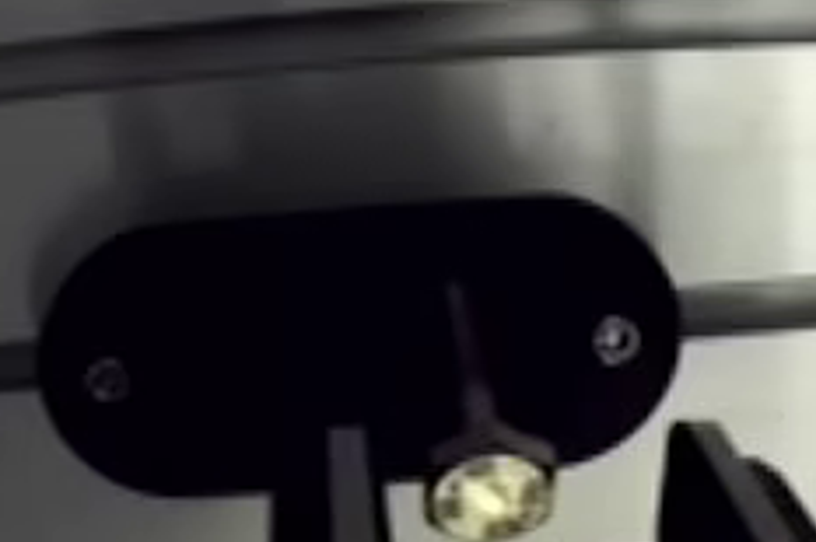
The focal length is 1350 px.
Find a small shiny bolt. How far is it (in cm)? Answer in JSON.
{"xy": [492, 494], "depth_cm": 18.1}
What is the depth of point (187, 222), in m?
0.21
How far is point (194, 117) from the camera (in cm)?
21.0
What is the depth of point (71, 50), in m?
0.21
